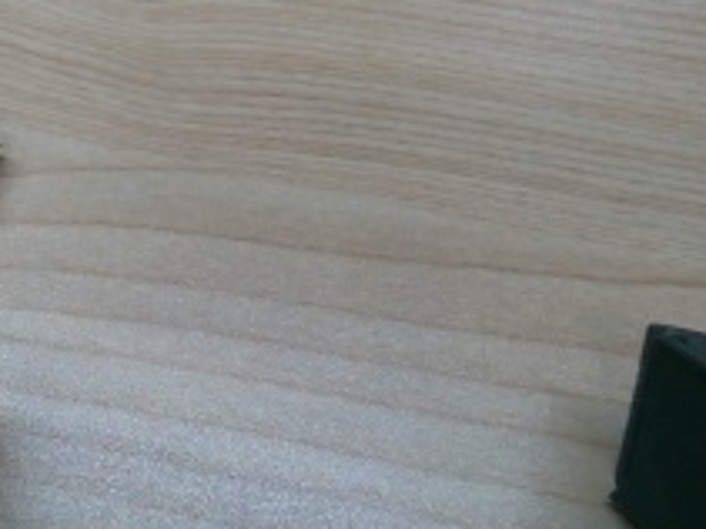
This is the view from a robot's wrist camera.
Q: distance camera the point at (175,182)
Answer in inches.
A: 4.6 in
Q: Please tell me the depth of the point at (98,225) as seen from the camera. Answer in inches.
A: 4.3 in
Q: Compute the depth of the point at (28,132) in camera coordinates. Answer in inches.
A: 4.6 in
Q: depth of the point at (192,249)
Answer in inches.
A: 4.4 in
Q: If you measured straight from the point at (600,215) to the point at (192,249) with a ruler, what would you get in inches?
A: 2.6 in
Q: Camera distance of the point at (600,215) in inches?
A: 5.0 in
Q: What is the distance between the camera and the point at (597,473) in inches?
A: 4.1 in
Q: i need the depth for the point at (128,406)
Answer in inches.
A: 3.8 in
